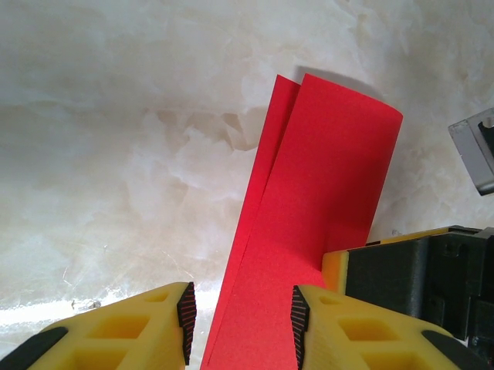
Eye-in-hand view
How far should the hand move laterally to line up with the red paper at pixel (316, 210)? Use cm. Close to 4.9 cm right.
find the forward offset of the red paper at pixel (316, 210) from the fingertips along the gripper's pointing direction
Use cm. It's 11.0 cm.
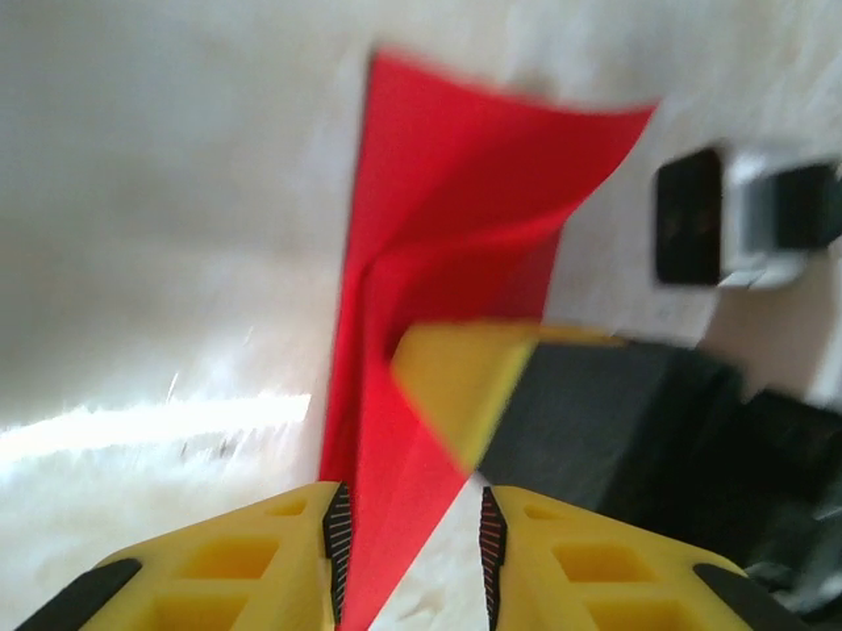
How far should the hand move laterally to line up with the red paper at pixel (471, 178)? Use cm. Close to 1.6 cm right.
find the forward offset of the red paper from the fingertips along the gripper's pointing direction
Use cm. It's 8.8 cm.
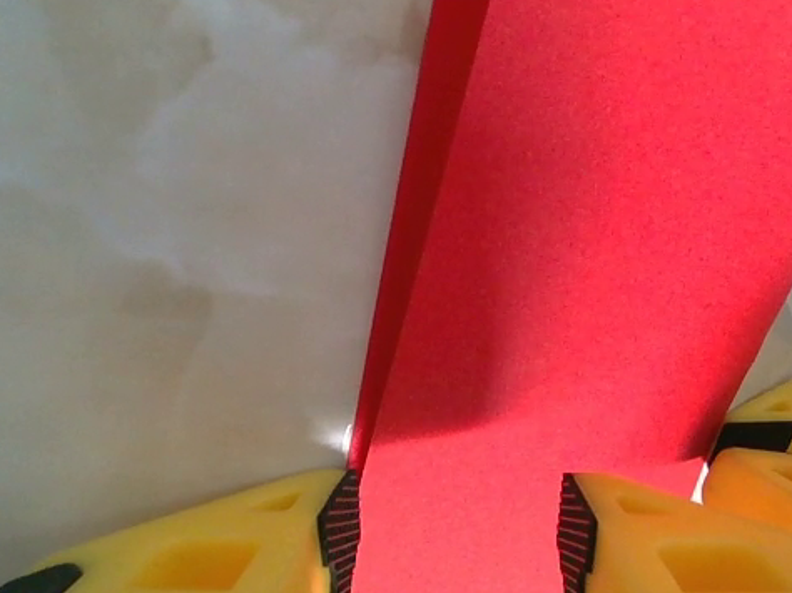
How far should the hand move laterally to line up with the red paper at pixel (705, 17)? Use cm. Close to 3.5 cm right.
find the forward offset of the red paper at pixel (705, 17) from the fingertips along the gripper's pointing direction
Use cm. It's 2.9 cm.
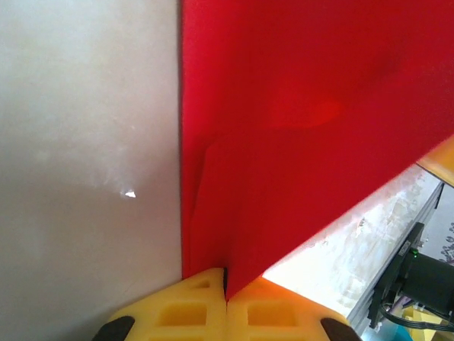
How far should the hand move laterally to line up with the red paper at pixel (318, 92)? Use cm. Close to 2.3 cm right.
find the forward offset of the red paper from the fingertips along the gripper's pointing direction
Use cm. It's 0.9 cm.
